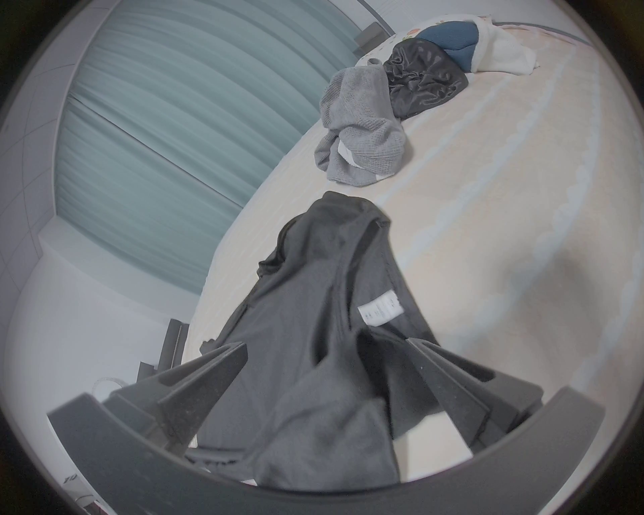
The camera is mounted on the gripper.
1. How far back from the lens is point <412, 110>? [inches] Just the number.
8.2
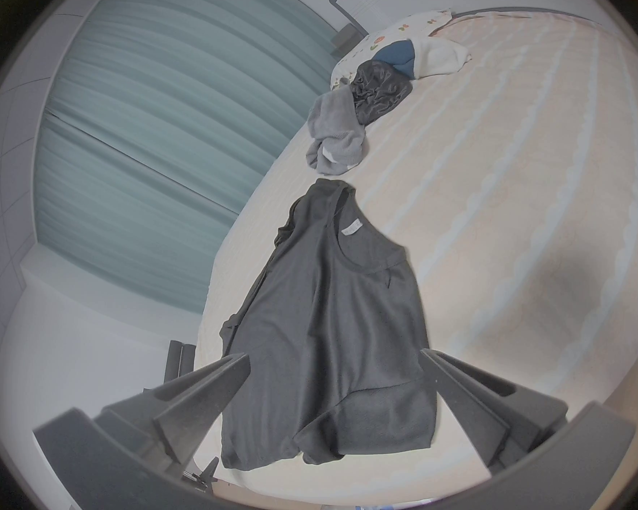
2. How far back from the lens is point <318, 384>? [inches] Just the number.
7.8
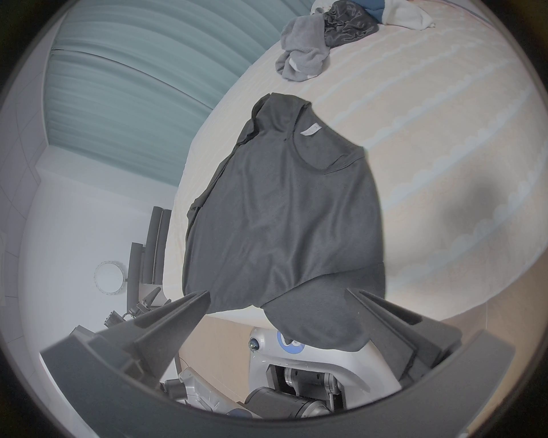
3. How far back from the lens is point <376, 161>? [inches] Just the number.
5.8
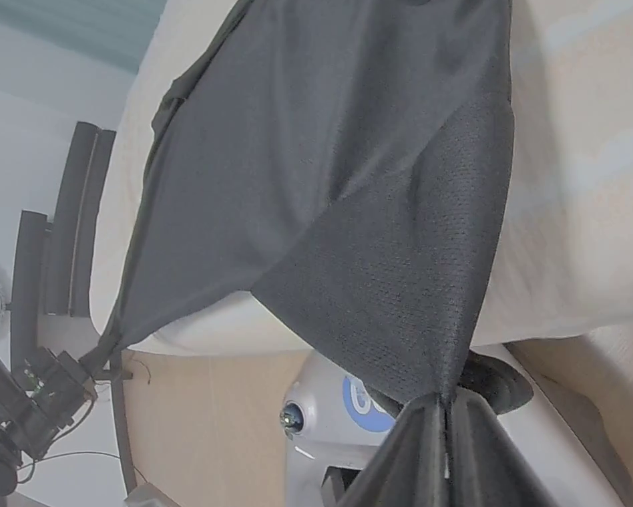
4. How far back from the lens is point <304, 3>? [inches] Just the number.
12.1
